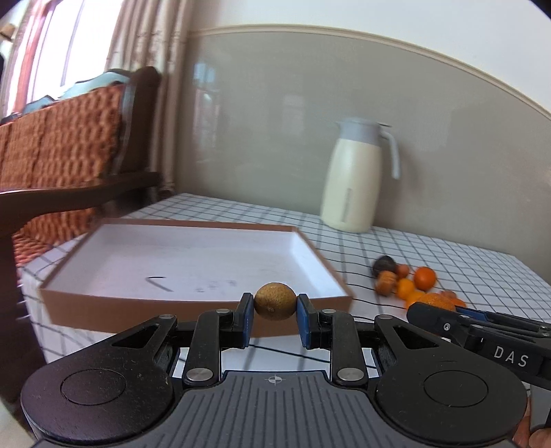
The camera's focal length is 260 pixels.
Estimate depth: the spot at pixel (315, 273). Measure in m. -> Depth: 0.349m.
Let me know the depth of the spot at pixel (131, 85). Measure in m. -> Depth: 0.549m.
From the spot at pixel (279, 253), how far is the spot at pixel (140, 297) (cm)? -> About 23.8cm.
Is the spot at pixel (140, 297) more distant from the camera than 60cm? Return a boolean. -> False
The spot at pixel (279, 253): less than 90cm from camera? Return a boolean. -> True
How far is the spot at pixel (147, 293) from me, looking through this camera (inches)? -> Somewhere near 10.9in.
